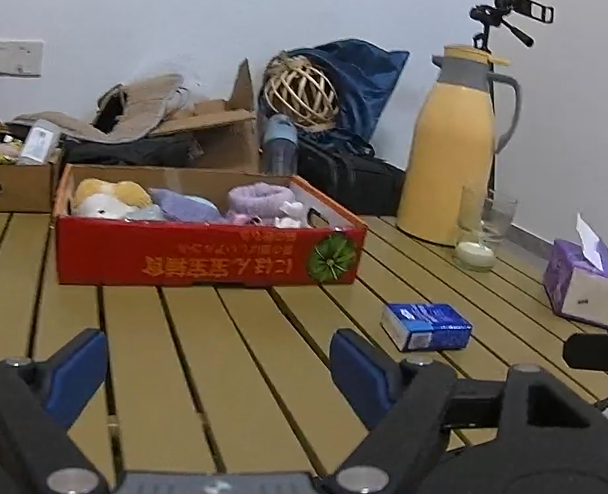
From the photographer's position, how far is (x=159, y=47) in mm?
1131

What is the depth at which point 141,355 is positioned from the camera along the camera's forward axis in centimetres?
36.3

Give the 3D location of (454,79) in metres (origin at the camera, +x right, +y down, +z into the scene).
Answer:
(0.242, -0.253, 0.717)

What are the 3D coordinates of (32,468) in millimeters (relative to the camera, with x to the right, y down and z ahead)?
(-37, 33, 58)

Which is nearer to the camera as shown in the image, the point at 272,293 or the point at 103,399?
the point at 103,399

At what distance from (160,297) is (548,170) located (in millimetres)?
2379

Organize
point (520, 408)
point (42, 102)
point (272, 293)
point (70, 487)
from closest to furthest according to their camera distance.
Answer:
point (70, 487) < point (520, 408) < point (272, 293) < point (42, 102)

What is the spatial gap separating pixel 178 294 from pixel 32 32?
36.54 inches

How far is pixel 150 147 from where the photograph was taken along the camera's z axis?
73.3 centimetres

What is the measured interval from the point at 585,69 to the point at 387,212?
1733 millimetres

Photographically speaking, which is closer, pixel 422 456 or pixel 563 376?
pixel 422 456

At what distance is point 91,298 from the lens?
42.8 centimetres

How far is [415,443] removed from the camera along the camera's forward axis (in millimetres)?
75

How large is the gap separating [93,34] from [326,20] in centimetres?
63.5

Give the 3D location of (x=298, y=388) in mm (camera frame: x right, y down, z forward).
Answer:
(-2, 107, 366)

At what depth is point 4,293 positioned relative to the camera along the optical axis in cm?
39.8

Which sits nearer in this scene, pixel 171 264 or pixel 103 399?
pixel 103 399

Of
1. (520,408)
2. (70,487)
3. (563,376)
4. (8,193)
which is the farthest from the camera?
(8,193)

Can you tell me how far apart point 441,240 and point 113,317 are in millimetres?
526

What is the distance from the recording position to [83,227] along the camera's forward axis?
0.431 meters

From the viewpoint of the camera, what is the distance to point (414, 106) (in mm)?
1491

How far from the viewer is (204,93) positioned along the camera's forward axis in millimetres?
1174

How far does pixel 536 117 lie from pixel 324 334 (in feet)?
7.826
